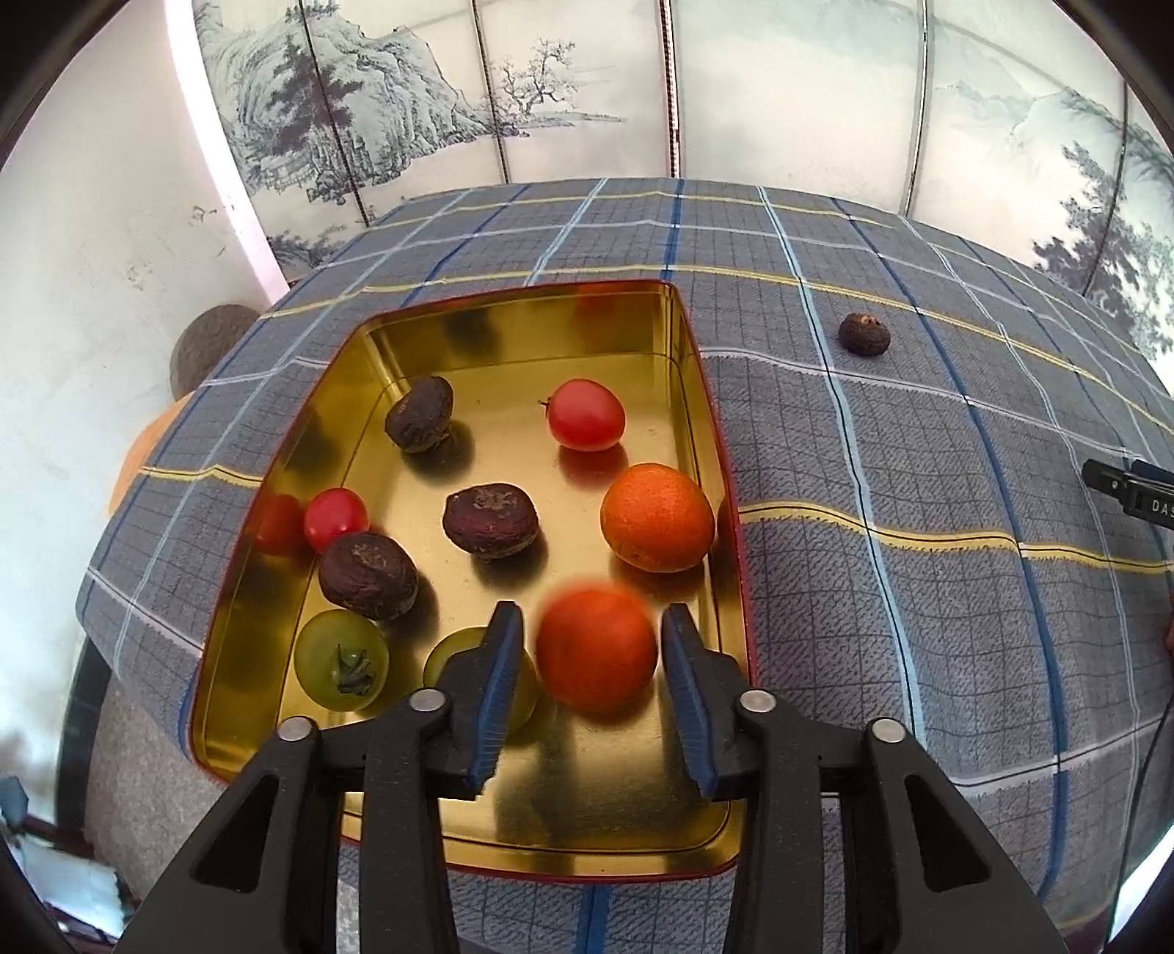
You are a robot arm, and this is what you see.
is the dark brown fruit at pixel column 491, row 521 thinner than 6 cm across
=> yep
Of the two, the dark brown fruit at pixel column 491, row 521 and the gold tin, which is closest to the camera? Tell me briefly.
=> Looks like the gold tin.
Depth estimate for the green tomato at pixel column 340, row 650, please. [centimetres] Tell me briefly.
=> It's roughly 12.6 cm from the lens.
